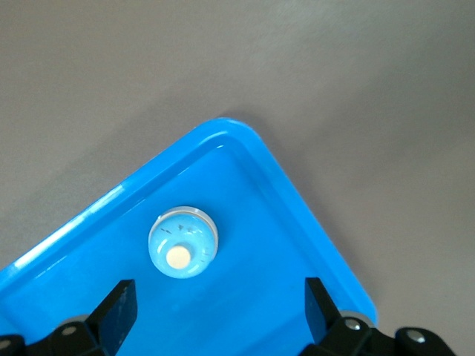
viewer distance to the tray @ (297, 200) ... 0.247 m
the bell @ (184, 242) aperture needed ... 0.060 m
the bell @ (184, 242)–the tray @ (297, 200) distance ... 0.102 m
